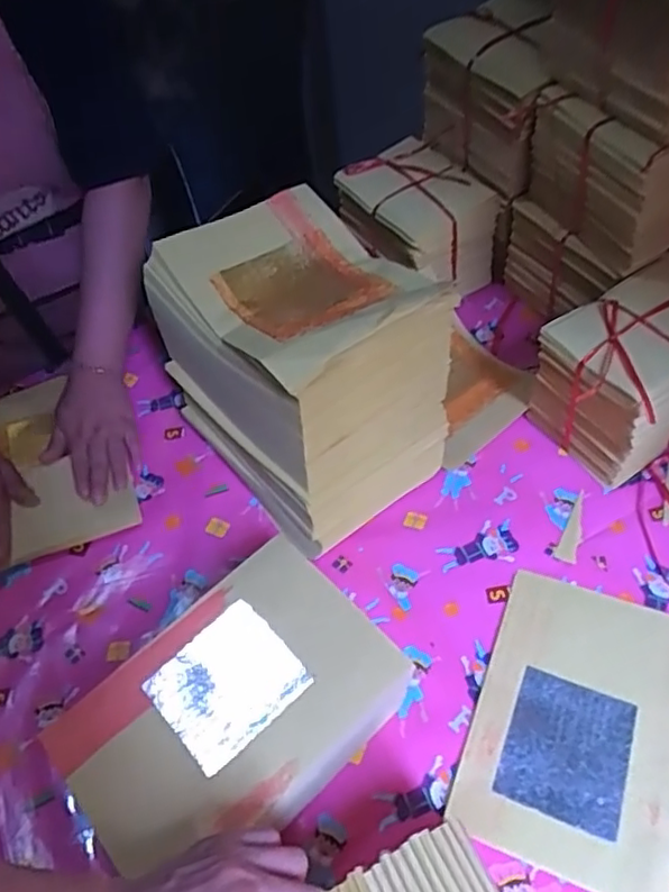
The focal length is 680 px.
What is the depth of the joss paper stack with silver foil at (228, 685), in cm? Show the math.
Edge pixels: (99, 840), (364, 615)
Physical span ≈ 25.1 cm
Span in the image = √((364 − 99)² + (840 − 615)²) = 348 px
Distance = focal length × physical span ÷ span in the image = 680 × 25.1 ÷ 348 = 49.0 cm
